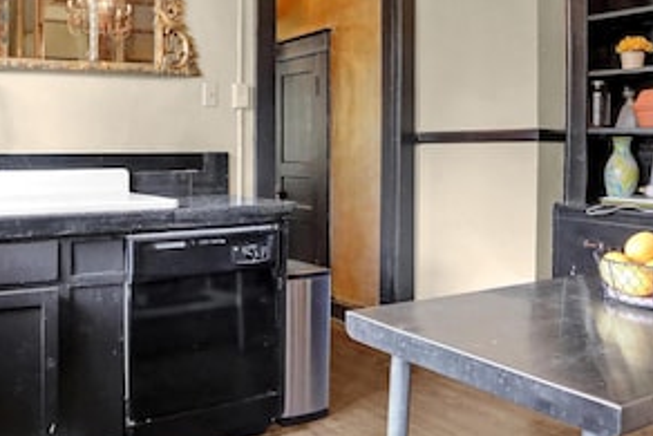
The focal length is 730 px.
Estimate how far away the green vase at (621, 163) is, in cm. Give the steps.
Opposite edges: (621, 136), (621, 198)
Actual size ≈ 29.6 cm
Size in the image = 198 − 136 = 62 px
Depth = focal length × actual size / size in the image = 730 × 29.6 / 62 = 348.5 cm
